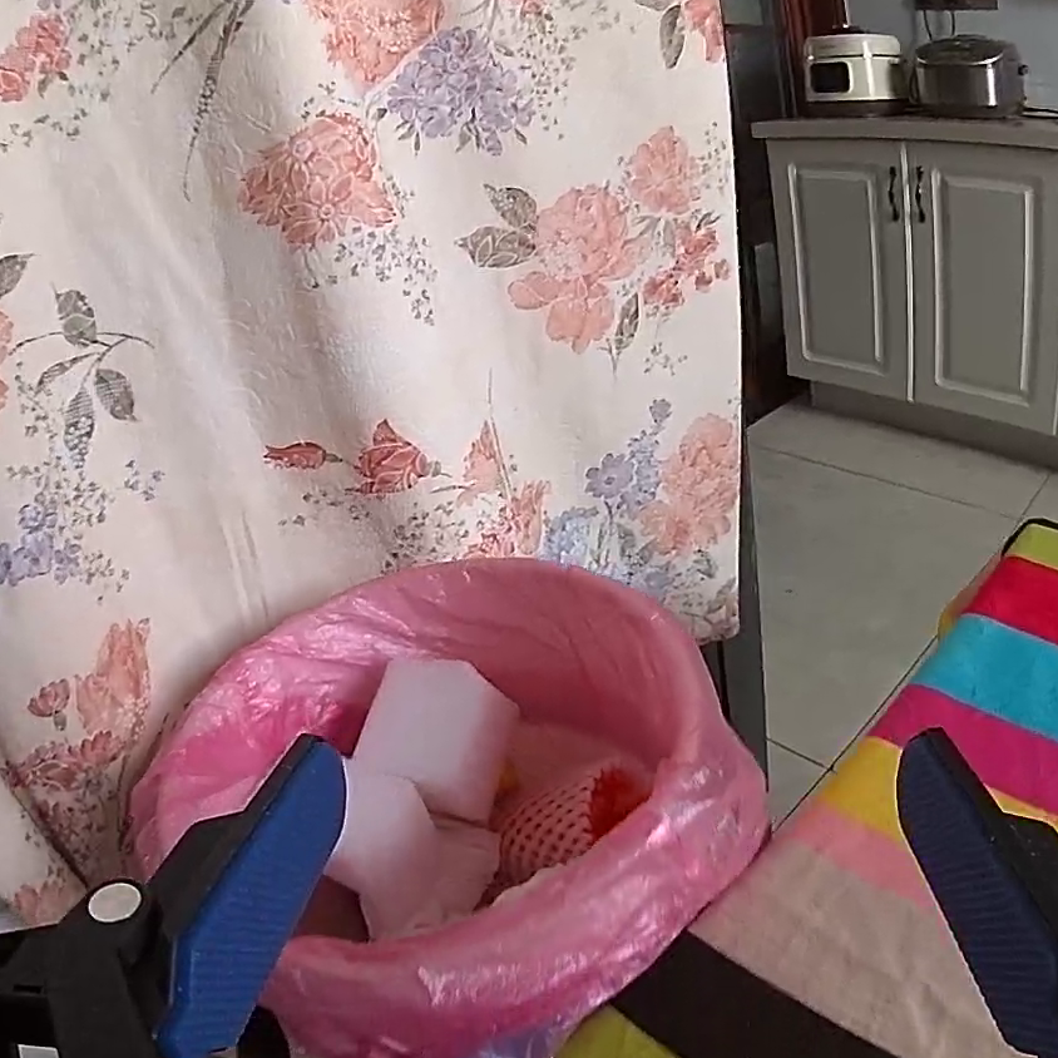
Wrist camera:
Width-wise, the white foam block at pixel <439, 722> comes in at 72 millimetres.
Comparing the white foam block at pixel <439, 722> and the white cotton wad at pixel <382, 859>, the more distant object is the white foam block.
